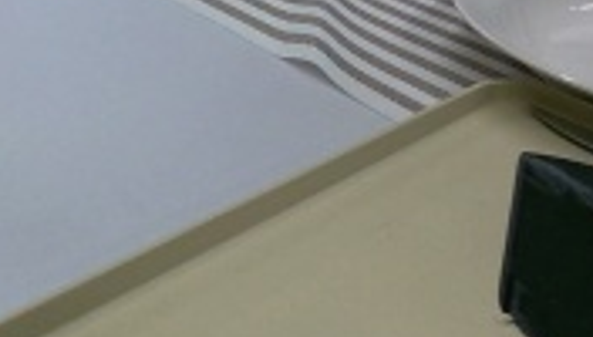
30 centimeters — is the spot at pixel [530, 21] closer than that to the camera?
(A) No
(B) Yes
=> A
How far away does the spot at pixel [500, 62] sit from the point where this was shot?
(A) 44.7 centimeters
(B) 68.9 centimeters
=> A
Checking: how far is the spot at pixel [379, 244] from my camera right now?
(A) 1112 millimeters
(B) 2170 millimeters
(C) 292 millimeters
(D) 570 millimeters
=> C
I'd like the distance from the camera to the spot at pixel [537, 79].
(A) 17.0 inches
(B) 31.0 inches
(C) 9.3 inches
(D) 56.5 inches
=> A
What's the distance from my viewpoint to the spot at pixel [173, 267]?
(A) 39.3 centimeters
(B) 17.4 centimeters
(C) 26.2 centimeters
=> C
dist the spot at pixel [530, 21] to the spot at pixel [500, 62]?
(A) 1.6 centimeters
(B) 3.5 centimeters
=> B
